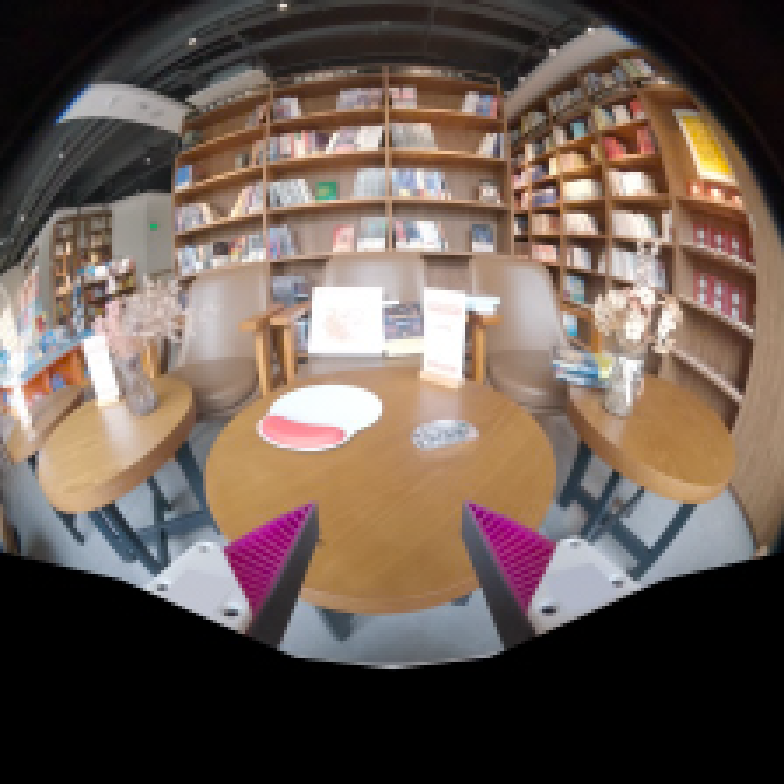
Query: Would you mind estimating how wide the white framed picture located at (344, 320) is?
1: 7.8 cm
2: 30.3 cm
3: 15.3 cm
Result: 2
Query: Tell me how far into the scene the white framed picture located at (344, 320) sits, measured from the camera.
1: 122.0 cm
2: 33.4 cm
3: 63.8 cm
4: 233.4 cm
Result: 1
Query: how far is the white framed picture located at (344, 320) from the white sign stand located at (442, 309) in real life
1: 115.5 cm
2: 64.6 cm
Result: 2
